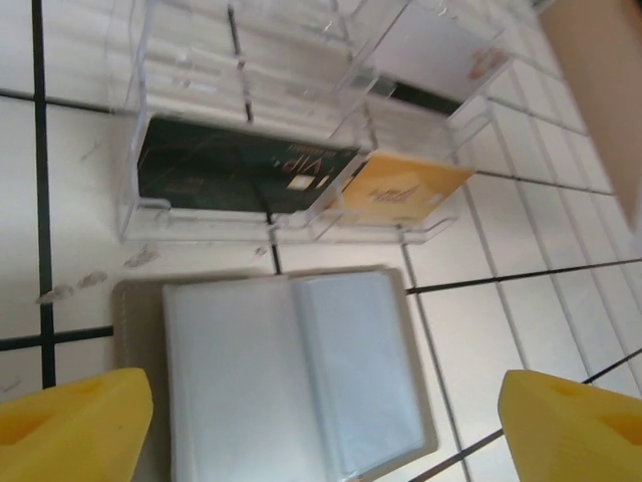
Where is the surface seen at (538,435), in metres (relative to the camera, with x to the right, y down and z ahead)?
(0.044, 0.039, 0.079)

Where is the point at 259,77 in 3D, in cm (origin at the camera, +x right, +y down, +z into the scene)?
(-3.6, -10.1, 24.1)

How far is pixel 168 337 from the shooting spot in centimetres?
15.6

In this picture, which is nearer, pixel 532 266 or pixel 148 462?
pixel 148 462

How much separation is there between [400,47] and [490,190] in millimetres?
214

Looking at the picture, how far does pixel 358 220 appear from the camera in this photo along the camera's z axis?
0.240 m

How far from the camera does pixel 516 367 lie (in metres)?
0.292

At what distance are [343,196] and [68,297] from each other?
13.3 centimetres

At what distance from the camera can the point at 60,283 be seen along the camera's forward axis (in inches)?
5.78

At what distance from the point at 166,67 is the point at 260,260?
11.2cm

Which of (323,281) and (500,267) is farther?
(500,267)

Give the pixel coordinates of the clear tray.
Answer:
(242,100)

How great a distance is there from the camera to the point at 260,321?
0.177 metres

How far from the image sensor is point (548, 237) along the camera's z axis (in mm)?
399

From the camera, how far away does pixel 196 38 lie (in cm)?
22.3

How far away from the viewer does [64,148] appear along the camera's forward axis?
16.4 cm

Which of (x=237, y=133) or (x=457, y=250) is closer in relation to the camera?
(x=237, y=133)

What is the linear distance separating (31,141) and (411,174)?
6.96 inches
